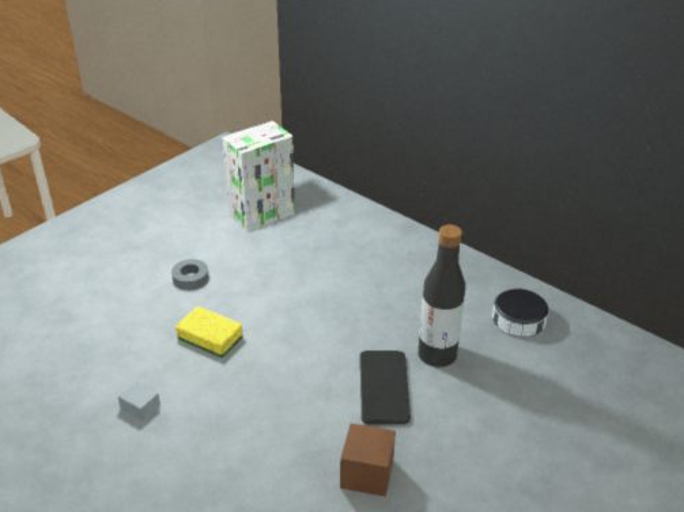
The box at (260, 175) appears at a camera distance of 1.5 metres.
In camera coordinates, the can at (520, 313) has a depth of 1.3 metres.
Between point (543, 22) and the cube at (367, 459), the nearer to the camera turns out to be the cube at (367, 459).
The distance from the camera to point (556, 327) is 1.3 metres.
